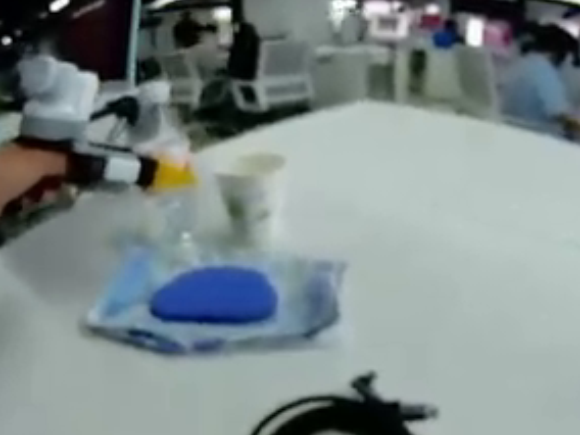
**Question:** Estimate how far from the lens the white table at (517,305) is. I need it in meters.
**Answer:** 0.331 meters.

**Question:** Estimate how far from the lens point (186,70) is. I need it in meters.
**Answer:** 3.709 meters.

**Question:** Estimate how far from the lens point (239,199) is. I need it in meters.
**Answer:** 0.422 meters.

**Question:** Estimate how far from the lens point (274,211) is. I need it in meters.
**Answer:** 0.439 meters.

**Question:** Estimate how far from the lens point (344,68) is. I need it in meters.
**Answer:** 3.596 meters.

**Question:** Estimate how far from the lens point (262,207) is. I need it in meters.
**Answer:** 0.426 meters.

